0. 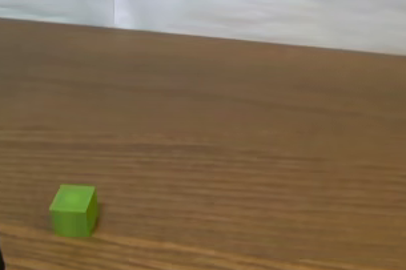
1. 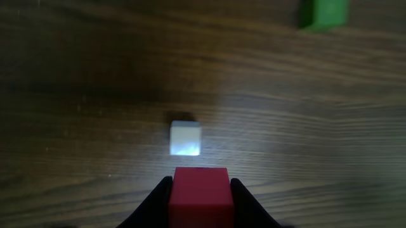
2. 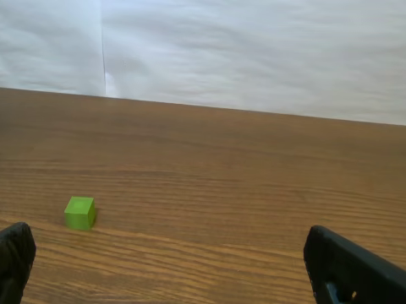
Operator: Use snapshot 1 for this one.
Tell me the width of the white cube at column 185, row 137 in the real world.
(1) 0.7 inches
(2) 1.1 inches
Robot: (2) 1.1 inches
